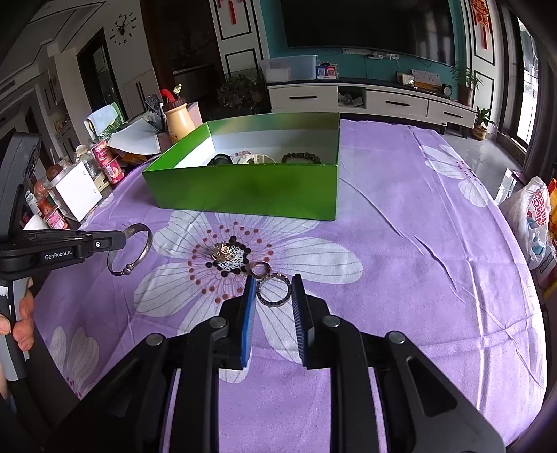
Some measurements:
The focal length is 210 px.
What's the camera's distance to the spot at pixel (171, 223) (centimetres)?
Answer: 28.9 cm
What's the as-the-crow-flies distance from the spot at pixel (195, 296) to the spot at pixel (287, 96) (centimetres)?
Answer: 187.3 cm
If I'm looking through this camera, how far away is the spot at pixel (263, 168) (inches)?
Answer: 8.6 in
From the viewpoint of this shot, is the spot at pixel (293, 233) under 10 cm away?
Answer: no
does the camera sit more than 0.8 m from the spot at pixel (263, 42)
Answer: yes
